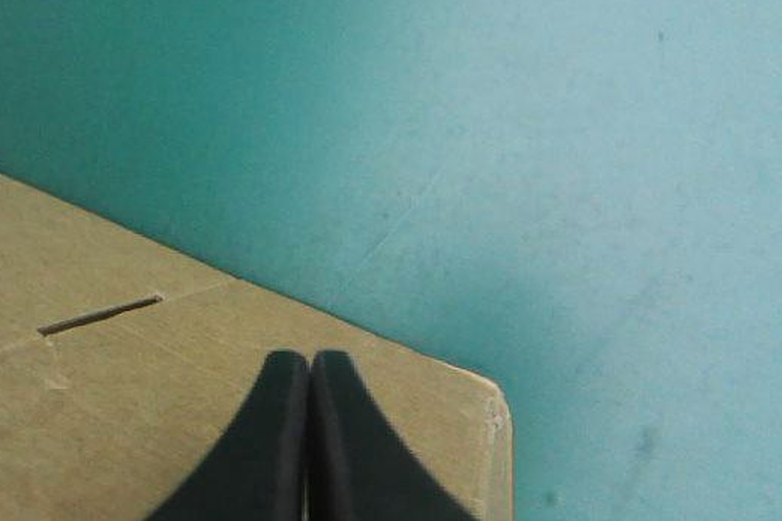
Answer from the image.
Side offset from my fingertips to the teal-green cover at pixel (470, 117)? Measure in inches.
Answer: right 2.5
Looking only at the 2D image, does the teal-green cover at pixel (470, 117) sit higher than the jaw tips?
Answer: yes
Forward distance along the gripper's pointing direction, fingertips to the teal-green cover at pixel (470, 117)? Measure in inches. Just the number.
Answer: 6.7
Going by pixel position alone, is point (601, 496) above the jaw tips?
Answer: no
